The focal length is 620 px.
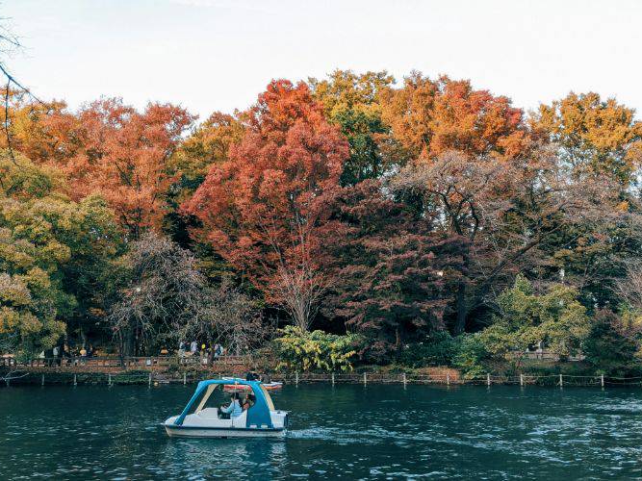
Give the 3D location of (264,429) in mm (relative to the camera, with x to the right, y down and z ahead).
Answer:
(-2210, 7358, 23955)

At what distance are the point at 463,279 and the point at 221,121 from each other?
2847cm

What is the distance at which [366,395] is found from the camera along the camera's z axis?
37436 mm

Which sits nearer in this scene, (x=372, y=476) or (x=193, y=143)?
(x=372, y=476)

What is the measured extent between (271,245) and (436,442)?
30.2 metres

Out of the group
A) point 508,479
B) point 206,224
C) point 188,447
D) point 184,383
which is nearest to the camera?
point 508,479

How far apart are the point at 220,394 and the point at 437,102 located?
33.8 metres

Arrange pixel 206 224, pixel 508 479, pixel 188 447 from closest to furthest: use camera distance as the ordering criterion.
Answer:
pixel 508 479 → pixel 188 447 → pixel 206 224

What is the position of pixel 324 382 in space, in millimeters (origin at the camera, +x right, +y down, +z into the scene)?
(281, 10397, 45094)

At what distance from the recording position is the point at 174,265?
4741 centimetres

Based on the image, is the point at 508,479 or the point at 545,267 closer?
the point at 508,479

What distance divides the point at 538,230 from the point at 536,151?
6.73m

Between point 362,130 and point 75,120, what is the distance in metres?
25.9

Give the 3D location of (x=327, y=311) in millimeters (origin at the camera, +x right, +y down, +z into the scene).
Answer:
(527, 5539, 48219)

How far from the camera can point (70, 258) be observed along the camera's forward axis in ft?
144

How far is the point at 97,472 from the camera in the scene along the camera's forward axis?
18193mm

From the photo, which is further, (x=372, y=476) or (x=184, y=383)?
(x=184, y=383)

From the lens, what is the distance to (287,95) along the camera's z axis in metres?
54.9

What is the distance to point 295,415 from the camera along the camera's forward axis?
1152 inches

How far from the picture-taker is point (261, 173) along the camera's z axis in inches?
1951

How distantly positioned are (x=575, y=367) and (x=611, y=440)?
22523 millimetres

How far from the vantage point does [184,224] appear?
57.1 m

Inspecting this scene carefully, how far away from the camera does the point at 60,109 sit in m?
55.9
